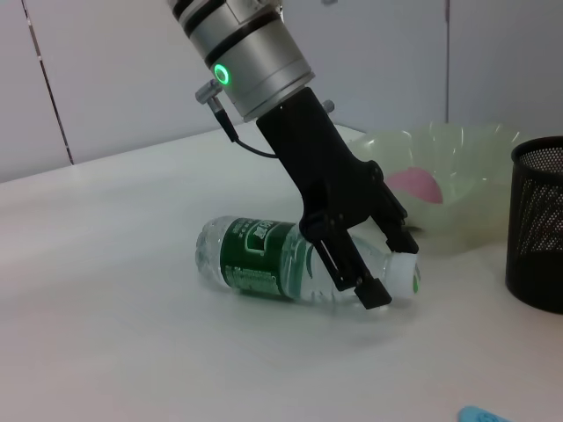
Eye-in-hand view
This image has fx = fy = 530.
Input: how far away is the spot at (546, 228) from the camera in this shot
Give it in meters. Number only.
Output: 0.354
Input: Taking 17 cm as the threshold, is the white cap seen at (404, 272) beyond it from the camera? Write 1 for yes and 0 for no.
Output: 1
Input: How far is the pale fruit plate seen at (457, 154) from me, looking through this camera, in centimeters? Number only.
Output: 60.5
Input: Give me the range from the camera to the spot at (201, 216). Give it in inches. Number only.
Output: 23.8
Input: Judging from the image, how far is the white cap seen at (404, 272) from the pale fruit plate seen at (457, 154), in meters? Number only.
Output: 0.273
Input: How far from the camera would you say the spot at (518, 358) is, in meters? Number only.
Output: 0.341
